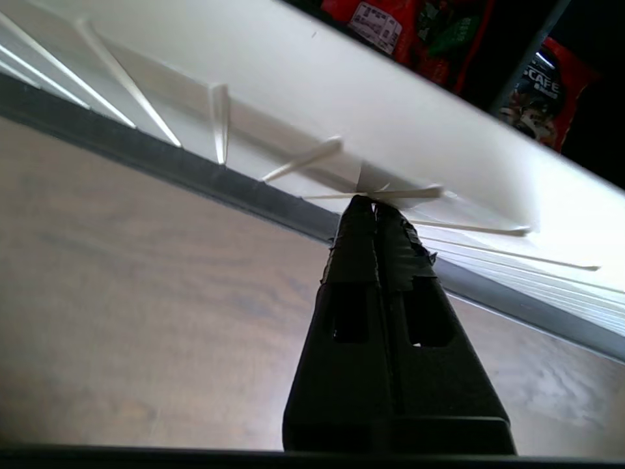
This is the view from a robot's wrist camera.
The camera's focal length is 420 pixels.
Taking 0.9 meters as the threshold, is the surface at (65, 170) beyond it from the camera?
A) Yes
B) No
B
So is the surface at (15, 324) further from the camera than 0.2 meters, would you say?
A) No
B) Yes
B
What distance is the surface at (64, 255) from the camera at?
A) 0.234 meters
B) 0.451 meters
B
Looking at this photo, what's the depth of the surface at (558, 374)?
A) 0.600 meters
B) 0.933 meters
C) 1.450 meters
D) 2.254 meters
A
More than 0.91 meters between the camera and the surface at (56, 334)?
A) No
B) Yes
A
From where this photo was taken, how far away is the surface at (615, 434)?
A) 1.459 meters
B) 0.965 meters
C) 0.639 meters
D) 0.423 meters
C
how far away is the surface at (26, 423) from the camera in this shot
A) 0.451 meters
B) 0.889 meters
A
